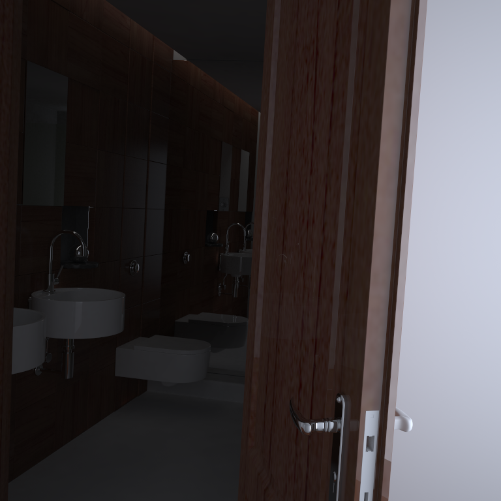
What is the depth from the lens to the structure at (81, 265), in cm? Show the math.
Edges: (61, 265), (97, 265)
True size parallel to the image plane ≈ 19.4 cm
Apparent size = 97 - 61 = 36 px
Focal length ≈ 580 px
Distance = focal length × true size / apparent size = 580 × 19.4 / 36 = 312.6 cm
